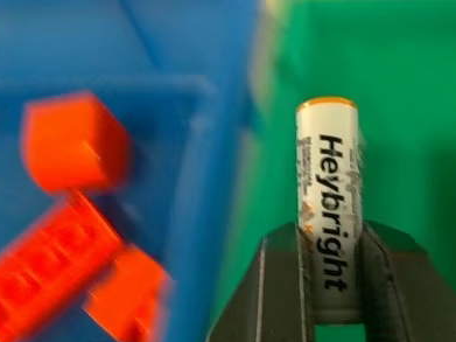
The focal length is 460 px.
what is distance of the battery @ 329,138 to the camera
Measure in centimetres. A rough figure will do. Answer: about 10 cm
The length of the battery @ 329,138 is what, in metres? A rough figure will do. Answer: about 0.05 m
